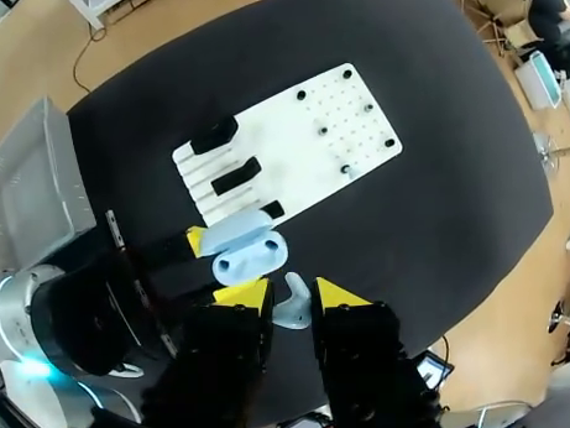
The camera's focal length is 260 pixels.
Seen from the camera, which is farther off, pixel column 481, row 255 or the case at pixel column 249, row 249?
pixel column 481, row 255

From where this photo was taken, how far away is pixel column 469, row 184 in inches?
14.4 in

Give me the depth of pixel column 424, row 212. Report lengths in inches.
14.3 in

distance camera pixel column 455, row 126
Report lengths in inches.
14.1 in

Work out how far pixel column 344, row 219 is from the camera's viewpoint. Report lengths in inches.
14.0 in

